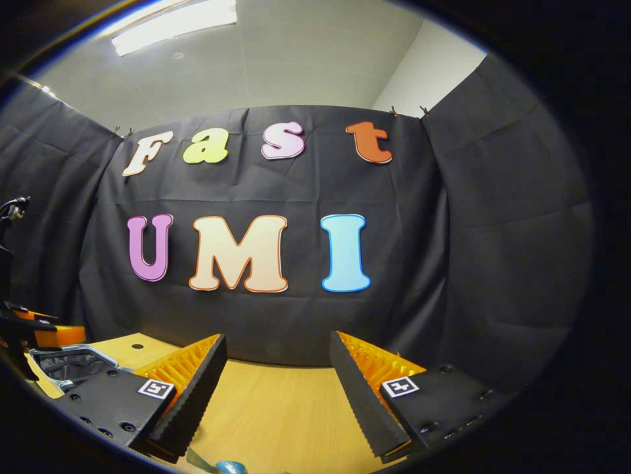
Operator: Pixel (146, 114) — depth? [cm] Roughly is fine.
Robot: 159
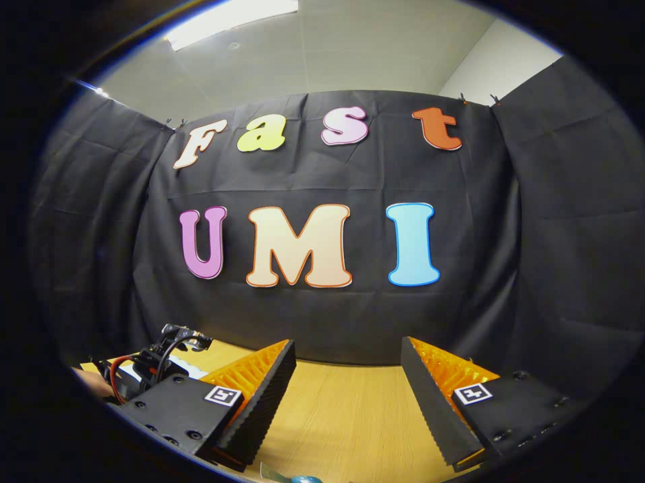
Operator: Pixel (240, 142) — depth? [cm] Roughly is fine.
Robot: 84
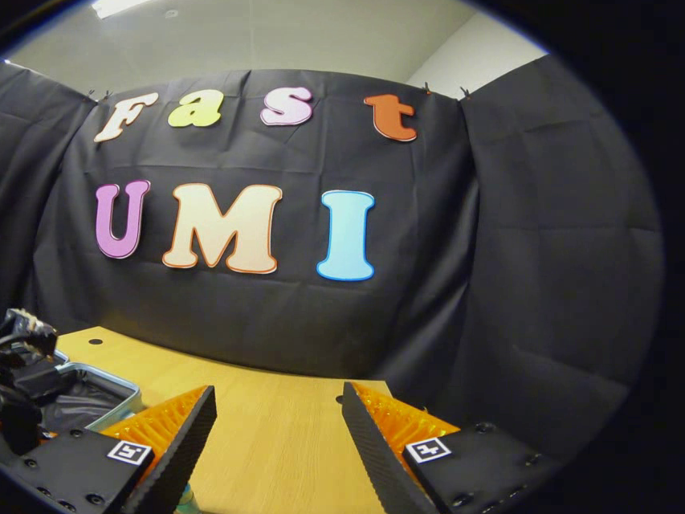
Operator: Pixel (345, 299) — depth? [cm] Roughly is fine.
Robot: 75
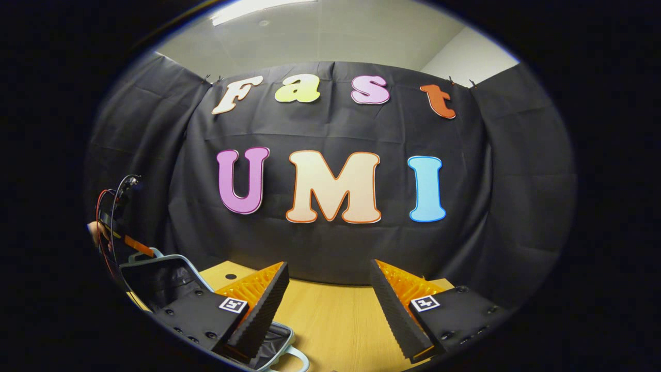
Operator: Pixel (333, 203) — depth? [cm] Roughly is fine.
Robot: 62
